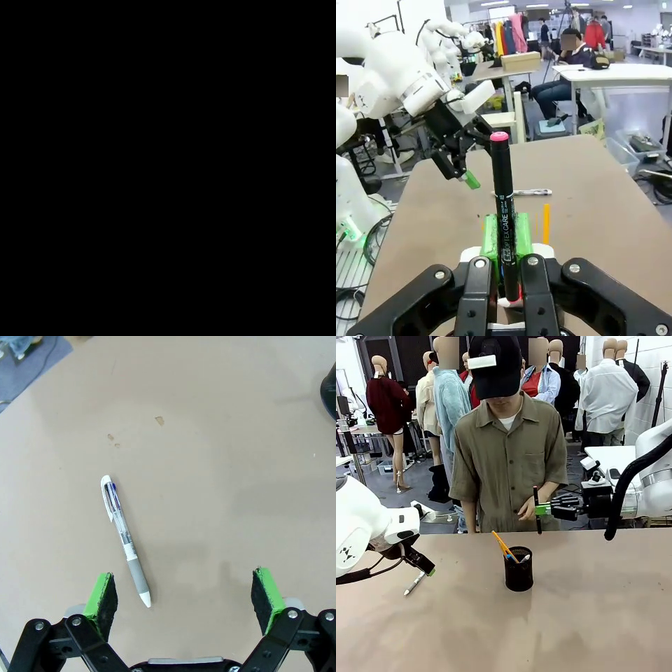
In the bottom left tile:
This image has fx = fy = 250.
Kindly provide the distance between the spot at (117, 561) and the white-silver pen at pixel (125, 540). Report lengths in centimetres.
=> 2.7 centimetres
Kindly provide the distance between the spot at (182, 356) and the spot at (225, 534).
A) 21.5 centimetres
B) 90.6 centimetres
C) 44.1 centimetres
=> A) 21.5 centimetres
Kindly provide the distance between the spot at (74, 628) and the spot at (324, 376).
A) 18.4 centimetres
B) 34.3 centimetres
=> B) 34.3 centimetres
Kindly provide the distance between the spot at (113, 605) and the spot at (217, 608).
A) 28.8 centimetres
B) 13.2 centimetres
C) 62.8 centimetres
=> B) 13.2 centimetres
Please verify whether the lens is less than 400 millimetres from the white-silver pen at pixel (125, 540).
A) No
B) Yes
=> B) Yes
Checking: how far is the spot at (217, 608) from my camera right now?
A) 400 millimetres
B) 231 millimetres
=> B) 231 millimetres
